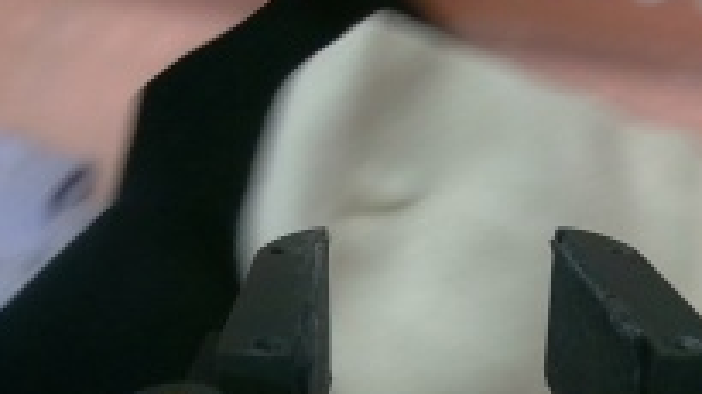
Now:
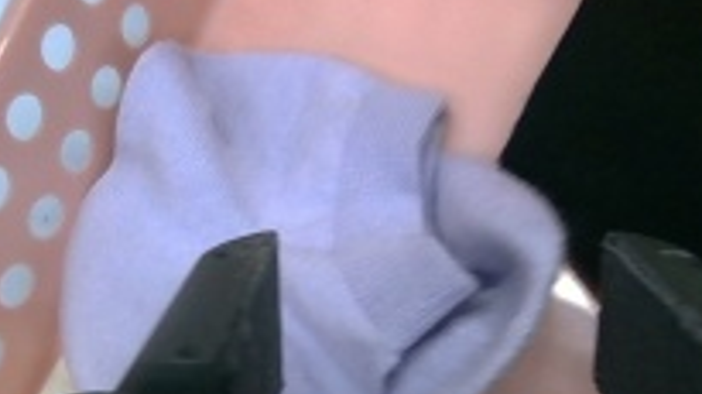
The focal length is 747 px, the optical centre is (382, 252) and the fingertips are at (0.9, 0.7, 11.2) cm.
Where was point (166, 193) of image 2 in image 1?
out of view
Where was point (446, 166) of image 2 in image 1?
[77, 210]
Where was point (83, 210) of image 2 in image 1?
out of view
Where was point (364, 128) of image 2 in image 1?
[12, 185]
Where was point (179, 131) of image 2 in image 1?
out of view
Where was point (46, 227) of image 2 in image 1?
out of view
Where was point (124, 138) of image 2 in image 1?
out of view
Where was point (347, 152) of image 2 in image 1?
out of view
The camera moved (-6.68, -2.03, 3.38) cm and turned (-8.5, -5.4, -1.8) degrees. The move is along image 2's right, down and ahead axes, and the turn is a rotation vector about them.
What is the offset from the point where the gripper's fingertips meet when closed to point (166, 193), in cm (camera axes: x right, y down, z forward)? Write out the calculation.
Same point in image 1: out of view, so can't triangulate
Estimated depth ≈ 14.9 cm
Right of the camera = (x − centre x) × depth / focal length = (166 − 382) × 14.9 / 747 = -4.3 cm
Down from the camera = (y − centre y) × depth / focal length = (193 − 252) × 14.9 / 747 = -1.2 cm
Offset = (right, down, depth) − fingertips = (-4.3, -1.2, 14.9) − (0.9, 0.7, 11.2) = (-5.2, -1.9, 3.7) cm
Between the fingers? no
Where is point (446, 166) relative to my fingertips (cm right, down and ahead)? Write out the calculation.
Same point in image 1: (77, 210)
Lens distortion: small
Without the rotation = (77, 210) rotated by (8.5, 5.4, 1.8) degrees = (154, 92)
Shift in x = 154 − 446 = -292 px
Pixels from centre = 154 − 382 = -228 px
Depth = (focal length × move right − pixels from centre × move ahead) / shift = (747 × (-6.68) − (-228) × 3.38) / (-292) = (-4989.96 − (-770.64)) / (-292) = -4219.32 / (-292) = 14.4 cm
Right of the camera = (x − centre x) × depth / focal length = (446 − 382) × 14.4 / 747 = 1.2 cm
Down from the camera = (y − centre y) × depth / focal length = (166 − 252) × 14.4 / 747 = -1.7 cm
Offset = (right, down, depth) − fingertips = (1.2, -1.7, 14.4) − (0.9, 0.7, 11.2) = (0.3, -2.4, 3.2) cm
Between the fingers? no
